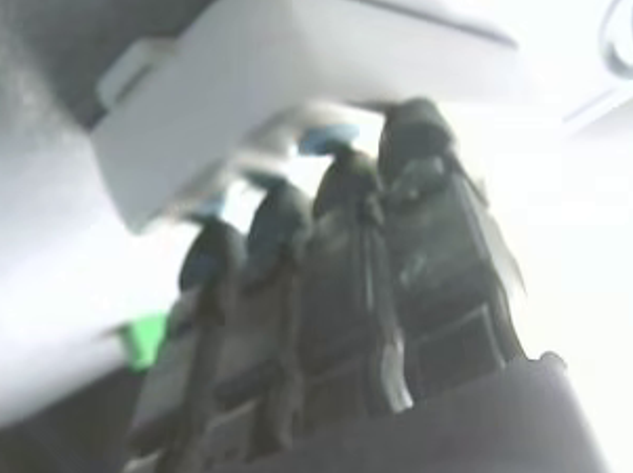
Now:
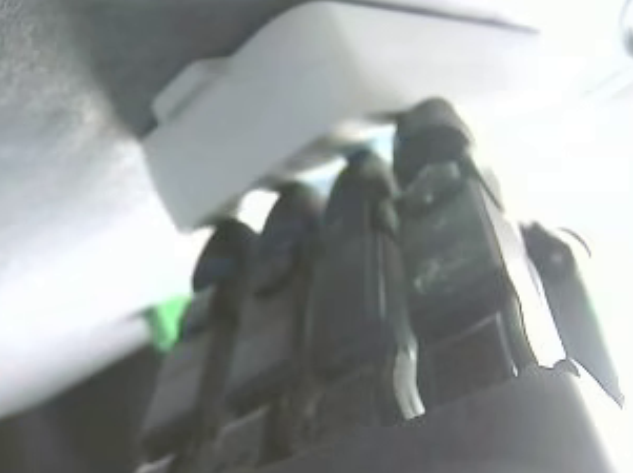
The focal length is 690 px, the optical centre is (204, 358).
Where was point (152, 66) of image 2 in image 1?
[93, 43]
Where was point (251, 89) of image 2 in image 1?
[199, 73]
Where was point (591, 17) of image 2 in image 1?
[572, 32]
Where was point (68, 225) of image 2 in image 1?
[21, 224]
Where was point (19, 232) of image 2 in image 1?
out of view
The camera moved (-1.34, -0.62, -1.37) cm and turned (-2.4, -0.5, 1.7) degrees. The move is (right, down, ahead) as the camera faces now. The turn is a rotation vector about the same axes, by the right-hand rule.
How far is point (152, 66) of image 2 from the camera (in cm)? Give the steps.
Match in image 1: (93, 43)
Lens distortion: small
Corrected for the turn = (93, 43) rotated by (2.4, 0.5, -1.7) degrees = (87, 11)
Parallax in x = 87 - 152 = -65 px
Pixels from centre = 87 - 204 = -117 px
Depth = (focal length * move right - pixels from centre * move ahead) / parallax = (690 * (-1.34) - (-117) * (-1.37)) / (-65) = (-924.6 - 160.29) / (-65) = -1084.89 / (-65) = 16.7 cm
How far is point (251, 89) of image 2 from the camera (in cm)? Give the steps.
Match in image 1: (199, 73)
Lens distortion: small
Corrected for the turn = (199, 73) rotated by (2.4, 0.5, -1.7) degrees = (196, 39)
Parallax in x = 196 - 251 = -55 px
Pixels from centre = 196 - 204 = -8 px
Depth = (focal length * move right - pixels from centre * move ahead) / parallax = (690 * (-1.34) - (-8) * (-1.37)) / (-55) = (-924.6 - 10.96) / (-55) = -935.56 / (-55) = 17.0 cm
